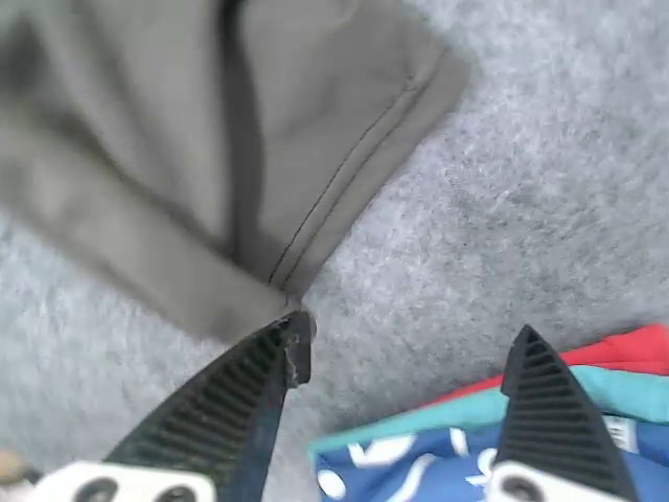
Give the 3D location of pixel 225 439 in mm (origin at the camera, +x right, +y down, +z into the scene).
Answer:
(-19, 35, 86)

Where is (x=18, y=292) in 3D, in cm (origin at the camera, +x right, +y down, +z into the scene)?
(-12.9, 1.9, 19.6)

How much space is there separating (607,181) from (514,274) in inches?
2.12

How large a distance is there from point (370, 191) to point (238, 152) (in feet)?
0.18

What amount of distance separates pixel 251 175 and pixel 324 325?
0.243 ft

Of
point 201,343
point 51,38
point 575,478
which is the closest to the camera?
point 575,478

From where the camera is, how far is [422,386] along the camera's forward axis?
22.7 cm

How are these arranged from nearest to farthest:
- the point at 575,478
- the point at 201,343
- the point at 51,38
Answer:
the point at 575,478 → the point at 51,38 → the point at 201,343

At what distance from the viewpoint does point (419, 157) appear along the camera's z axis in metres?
0.19

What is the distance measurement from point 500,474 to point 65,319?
0.19m

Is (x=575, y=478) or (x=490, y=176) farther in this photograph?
(x=490, y=176)

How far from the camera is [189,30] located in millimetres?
167

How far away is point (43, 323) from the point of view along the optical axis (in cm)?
20.2

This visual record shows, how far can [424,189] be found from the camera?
194mm

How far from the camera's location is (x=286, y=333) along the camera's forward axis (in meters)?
0.12

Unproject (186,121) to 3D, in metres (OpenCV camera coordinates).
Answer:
(-0.054, -0.047, 0.178)

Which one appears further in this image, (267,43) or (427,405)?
(427,405)

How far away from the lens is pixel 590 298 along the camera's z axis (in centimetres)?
21.8

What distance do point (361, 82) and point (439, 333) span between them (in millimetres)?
115

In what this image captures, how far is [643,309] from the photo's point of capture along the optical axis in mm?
223

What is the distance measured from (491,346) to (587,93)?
0.12 metres

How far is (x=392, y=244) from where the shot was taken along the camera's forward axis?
200 millimetres
